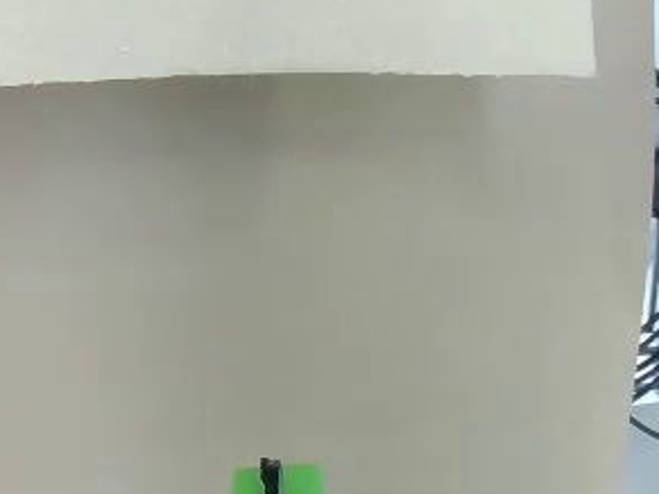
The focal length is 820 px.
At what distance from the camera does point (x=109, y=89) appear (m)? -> 0.345 m.
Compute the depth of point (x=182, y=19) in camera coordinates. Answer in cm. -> 21.7 cm.
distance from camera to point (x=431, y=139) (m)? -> 0.370 m.
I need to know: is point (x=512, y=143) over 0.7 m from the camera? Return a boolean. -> False
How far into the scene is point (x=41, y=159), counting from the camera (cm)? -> 34.9 cm.
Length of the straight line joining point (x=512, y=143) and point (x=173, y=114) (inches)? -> 6.1 in.
